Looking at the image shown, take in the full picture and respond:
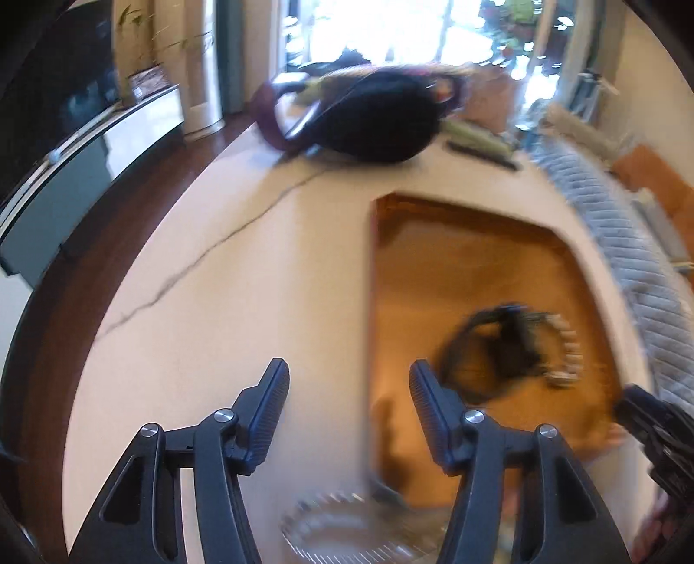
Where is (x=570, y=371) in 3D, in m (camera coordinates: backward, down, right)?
(-0.157, 0.064, 0.184)

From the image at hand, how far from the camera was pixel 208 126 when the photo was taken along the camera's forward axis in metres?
1.229

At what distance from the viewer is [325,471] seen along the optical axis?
0.386ft

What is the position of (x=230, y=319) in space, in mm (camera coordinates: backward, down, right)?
(-163, 16, -78)

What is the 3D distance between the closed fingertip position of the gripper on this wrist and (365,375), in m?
0.027

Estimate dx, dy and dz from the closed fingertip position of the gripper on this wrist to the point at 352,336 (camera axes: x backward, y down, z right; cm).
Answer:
(-3.6, -0.8, 0.3)

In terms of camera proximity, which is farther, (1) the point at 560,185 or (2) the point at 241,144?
(1) the point at 560,185

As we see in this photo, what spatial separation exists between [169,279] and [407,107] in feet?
0.866

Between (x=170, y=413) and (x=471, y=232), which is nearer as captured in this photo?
(x=170, y=413)

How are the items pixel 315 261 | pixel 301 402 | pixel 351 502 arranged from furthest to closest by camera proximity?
pixel 315 261
pixel 301 402
pixel 351 502

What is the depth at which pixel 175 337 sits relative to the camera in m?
0.150

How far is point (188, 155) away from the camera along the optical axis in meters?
1.099

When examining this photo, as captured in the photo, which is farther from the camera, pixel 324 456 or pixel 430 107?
pixel 430 107

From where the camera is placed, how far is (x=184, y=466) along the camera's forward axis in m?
0.062

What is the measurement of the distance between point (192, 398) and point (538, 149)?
5.464 feet

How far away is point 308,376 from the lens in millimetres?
148

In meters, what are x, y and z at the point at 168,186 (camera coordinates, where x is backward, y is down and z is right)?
(-0.931, -0.486, -0.811)

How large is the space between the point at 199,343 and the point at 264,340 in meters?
0.044

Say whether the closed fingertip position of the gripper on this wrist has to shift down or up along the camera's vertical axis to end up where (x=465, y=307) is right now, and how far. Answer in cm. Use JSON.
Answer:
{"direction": "up", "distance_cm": 2.4}

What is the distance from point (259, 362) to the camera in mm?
149

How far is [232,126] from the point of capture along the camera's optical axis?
53.33 inches

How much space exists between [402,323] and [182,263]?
0.579 ft

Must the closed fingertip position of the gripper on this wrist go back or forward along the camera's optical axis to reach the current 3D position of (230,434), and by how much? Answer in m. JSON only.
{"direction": "back", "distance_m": 0.060}

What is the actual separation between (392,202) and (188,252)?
189 millimetres

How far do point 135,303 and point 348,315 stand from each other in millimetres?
166

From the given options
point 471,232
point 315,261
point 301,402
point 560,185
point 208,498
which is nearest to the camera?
point 208,498

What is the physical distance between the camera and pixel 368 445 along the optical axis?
0.419 ft
